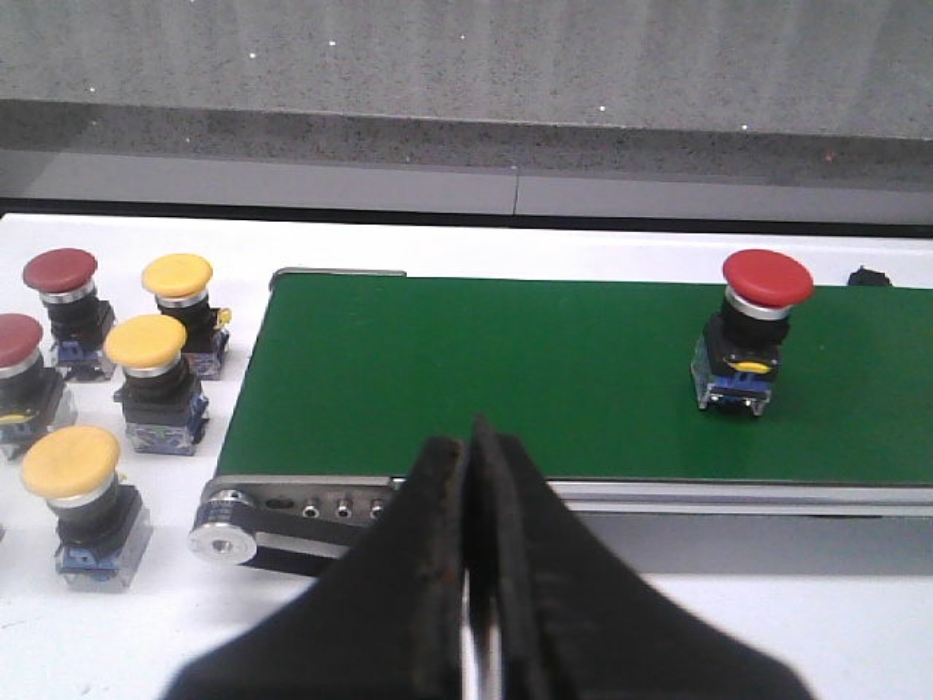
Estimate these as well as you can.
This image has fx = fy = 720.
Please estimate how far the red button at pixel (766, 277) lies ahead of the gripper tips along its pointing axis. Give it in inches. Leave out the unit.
8.6
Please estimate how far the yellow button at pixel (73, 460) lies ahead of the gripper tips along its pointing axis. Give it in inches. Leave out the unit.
6.8
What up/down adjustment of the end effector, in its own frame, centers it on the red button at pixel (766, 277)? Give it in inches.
1.0 down
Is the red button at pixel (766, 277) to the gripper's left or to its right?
right
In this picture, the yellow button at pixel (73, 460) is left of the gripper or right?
left
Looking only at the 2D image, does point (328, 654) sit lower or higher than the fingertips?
lower
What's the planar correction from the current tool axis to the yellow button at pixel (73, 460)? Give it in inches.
6.5 to the left and 3.6 down
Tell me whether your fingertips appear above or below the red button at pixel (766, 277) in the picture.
below
